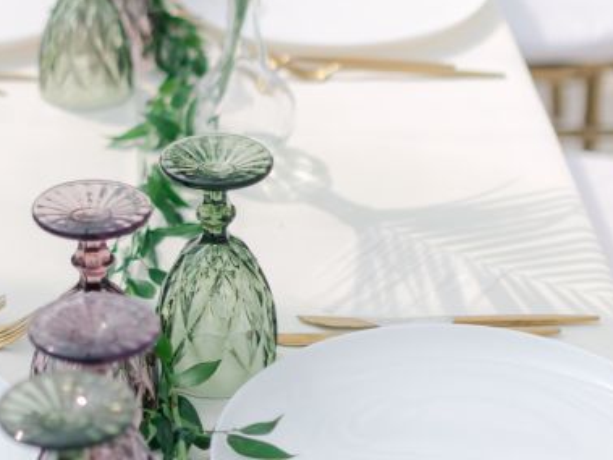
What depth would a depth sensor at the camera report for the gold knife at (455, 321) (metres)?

approx. 1.70 m

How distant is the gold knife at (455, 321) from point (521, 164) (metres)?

approx. 0.25 m

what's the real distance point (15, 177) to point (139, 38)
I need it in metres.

approx. 0.19 m

